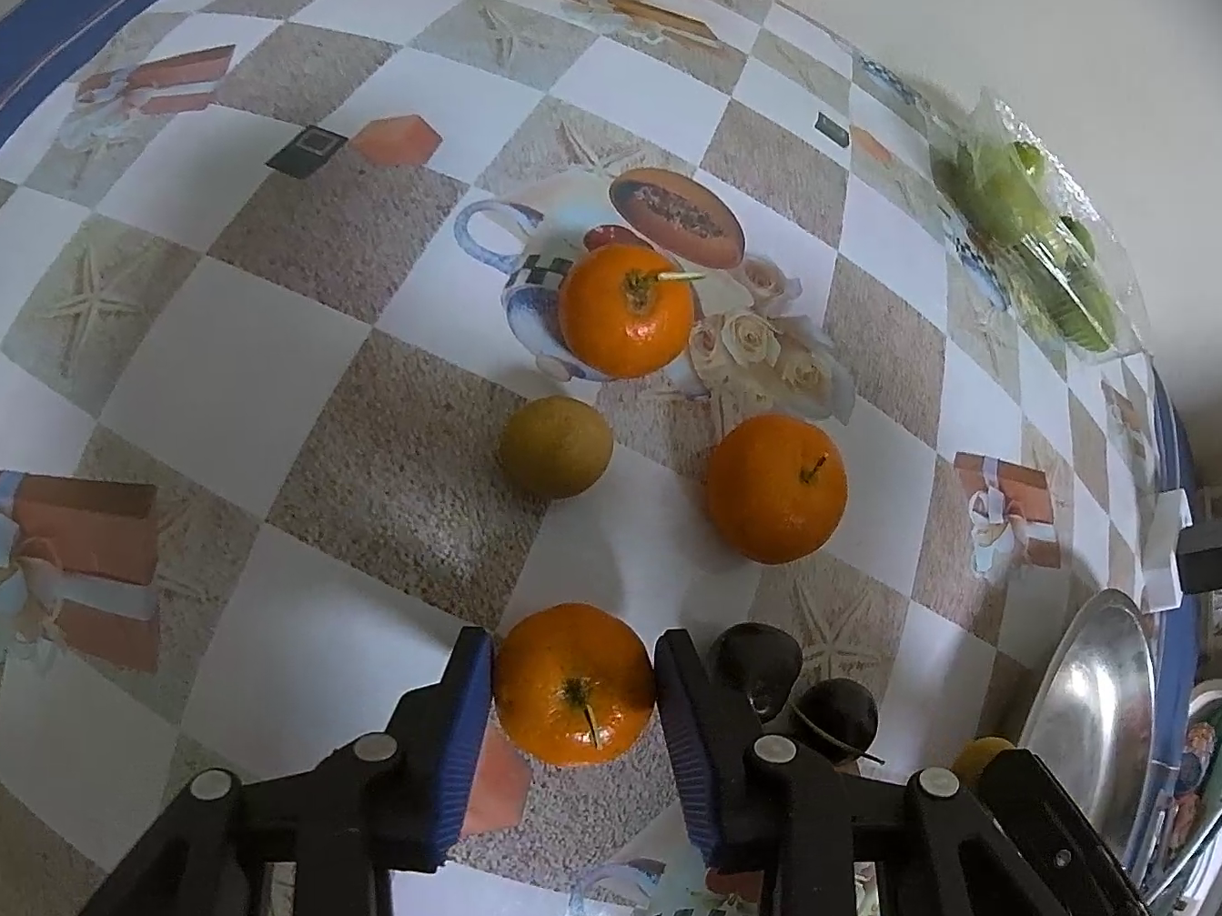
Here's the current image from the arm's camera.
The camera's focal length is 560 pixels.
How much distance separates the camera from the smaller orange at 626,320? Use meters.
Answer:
0.134
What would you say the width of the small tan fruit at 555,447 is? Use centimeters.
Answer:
2.6
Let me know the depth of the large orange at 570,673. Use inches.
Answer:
4.5
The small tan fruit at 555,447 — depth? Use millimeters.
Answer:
131
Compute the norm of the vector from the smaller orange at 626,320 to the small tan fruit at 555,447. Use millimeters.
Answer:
37
